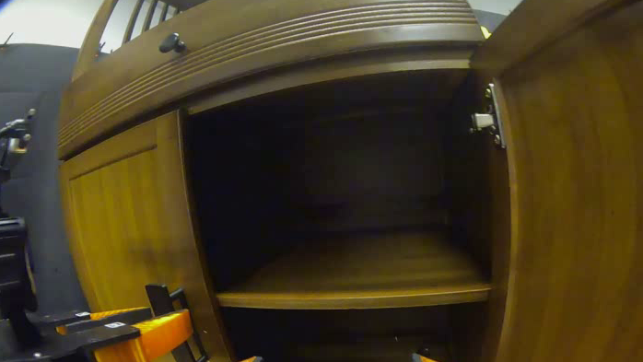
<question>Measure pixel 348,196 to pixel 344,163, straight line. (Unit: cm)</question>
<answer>~7.7 cm.</answer>
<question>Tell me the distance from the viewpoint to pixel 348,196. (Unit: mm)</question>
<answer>~595 mm.</answer>
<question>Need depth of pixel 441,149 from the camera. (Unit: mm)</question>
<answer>~545 mm.</answer>
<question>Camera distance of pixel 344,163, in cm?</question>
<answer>~59.9 cm.</answer>
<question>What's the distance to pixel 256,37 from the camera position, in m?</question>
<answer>~0.246 m.</answer>
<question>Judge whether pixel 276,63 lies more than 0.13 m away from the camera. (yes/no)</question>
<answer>Yes.</answer>
